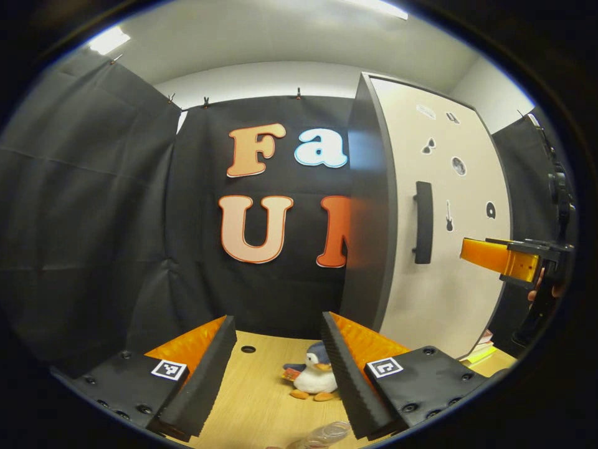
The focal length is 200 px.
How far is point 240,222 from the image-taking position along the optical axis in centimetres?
74.9

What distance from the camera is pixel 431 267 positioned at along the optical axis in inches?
10.54

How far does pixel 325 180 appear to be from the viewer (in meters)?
0.744

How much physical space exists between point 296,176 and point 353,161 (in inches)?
10.51

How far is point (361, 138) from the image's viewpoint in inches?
17.63

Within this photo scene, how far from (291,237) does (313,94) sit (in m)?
0.853

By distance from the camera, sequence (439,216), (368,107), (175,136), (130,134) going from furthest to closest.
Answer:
(175,136), (130,134), (368,107), (439,216)

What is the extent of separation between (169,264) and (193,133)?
707 millimetres

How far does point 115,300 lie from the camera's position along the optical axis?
0.431 meters

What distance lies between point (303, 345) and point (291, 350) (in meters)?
0.058

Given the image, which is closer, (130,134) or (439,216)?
(439,216)

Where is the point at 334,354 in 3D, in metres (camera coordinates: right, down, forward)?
(0.025, 0.092, 0.099)

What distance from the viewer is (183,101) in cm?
83.7

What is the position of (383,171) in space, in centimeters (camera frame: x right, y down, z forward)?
(14.8, -10.3, 31.4)

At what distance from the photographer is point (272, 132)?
0.796 metres

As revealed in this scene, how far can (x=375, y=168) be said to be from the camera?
356 mm

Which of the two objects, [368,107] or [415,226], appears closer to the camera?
[415,226]

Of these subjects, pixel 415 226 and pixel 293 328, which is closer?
pixel 415 226

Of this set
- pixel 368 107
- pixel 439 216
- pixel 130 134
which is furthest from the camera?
pixel 130 134

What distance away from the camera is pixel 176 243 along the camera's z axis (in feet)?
2.368

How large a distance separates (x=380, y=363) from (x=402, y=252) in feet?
0.797

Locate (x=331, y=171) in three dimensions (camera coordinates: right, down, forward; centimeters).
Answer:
(12.9, -23.5, 74.9)

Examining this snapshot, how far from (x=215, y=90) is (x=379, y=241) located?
1.247 meters
